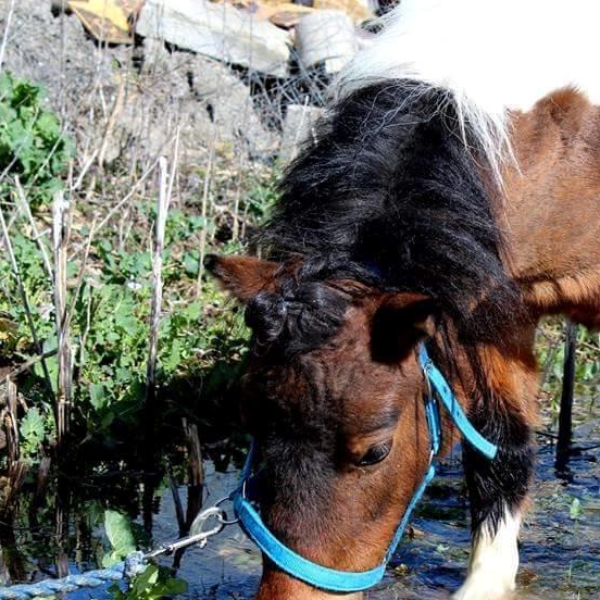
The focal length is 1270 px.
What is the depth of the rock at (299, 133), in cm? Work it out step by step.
Opposite edges: (313, 105), (282, 161)
Physical size ≈ 38.9 cm
Size in pixels = sqrt((313 - 282)^2 + (161 - 105)^2) = 64 px
Depth = focal length * physical size / size in pixels = 1270 * 38.9 / 64 = 771.9 cm
